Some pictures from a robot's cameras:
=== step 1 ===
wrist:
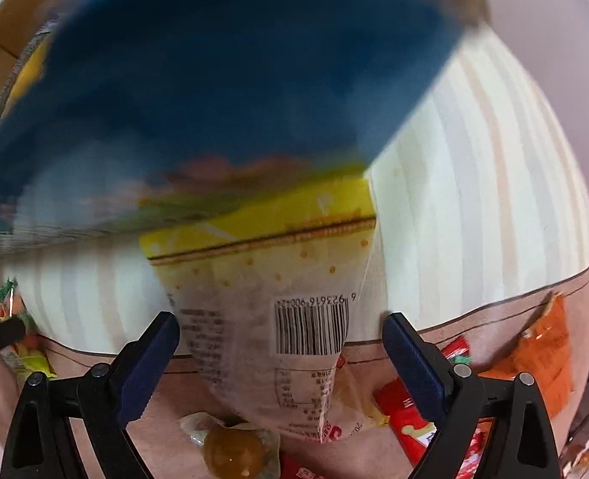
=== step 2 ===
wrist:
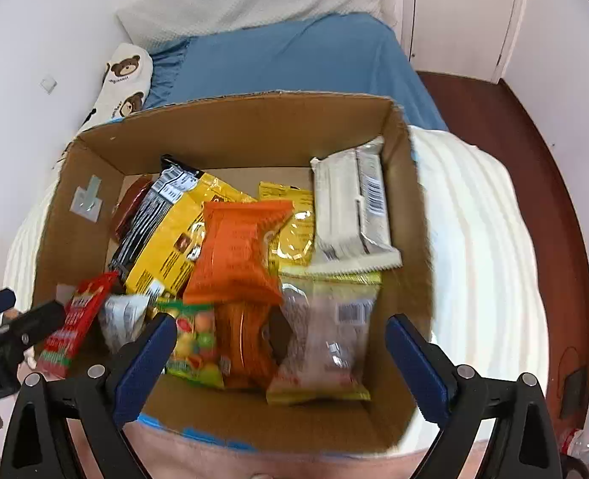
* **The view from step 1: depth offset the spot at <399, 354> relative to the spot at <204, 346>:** -0.024 m
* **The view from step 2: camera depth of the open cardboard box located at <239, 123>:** 0.228 m
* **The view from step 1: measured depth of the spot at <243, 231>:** 0.129 m
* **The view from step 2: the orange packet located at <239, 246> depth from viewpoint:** 0.212 m
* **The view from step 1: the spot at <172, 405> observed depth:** 0.128 m
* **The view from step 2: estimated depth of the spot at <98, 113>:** 0.977 m
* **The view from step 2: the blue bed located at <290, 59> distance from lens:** 1.033 m
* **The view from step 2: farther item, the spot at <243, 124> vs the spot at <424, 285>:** The spot at <243, 124>
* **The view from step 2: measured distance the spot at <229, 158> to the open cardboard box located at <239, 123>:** 0.063 m
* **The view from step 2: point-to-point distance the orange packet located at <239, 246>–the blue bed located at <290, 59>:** 1.193 m
